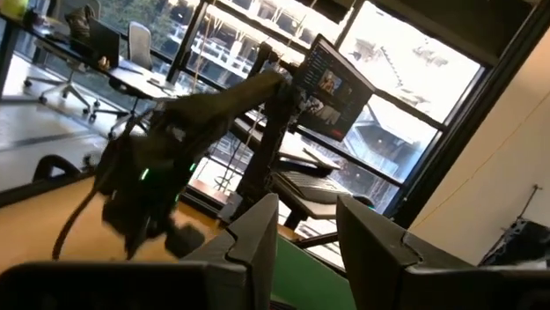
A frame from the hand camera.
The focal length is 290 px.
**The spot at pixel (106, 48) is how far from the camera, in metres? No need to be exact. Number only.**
2.1

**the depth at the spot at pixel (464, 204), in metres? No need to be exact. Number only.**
3.1

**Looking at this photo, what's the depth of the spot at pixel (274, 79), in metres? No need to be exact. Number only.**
0.5

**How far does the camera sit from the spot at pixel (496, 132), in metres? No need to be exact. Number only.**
2.8

